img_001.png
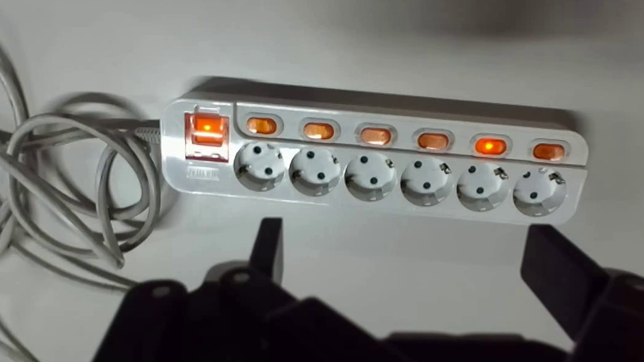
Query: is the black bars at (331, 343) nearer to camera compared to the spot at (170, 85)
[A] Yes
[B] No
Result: A
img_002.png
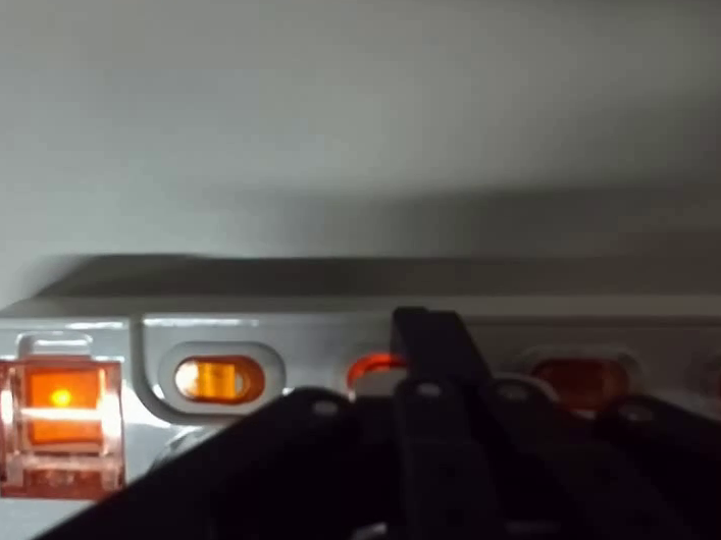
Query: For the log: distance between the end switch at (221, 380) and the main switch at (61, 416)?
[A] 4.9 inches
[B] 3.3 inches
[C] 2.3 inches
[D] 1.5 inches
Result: D
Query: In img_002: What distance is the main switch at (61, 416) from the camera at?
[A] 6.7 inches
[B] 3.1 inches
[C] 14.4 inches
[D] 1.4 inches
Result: A
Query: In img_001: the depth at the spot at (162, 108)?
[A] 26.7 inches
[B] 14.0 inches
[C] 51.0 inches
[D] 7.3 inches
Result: B
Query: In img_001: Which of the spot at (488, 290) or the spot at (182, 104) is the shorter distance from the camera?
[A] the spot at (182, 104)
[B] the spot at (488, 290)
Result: A
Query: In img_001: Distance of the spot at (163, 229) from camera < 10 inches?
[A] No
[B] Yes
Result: A
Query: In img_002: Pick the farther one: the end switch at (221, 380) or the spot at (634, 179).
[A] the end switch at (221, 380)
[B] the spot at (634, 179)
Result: B
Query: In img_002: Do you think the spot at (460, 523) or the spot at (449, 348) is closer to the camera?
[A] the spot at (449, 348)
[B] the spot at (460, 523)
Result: B
